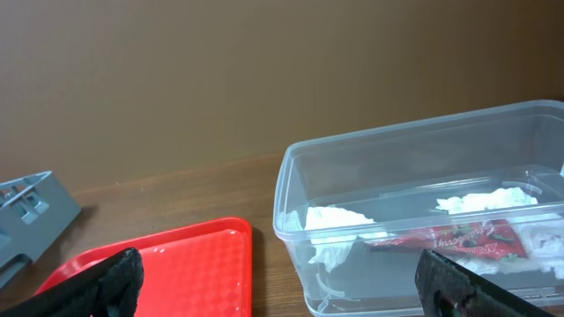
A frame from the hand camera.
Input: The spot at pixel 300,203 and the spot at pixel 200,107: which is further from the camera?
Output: The spot at pixel 200,107.
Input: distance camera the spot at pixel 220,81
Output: 22.5 inches.
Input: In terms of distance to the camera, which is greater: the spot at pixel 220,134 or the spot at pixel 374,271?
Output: The spot at pixel 220,134.
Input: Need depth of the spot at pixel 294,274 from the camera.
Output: 12.8 inches.
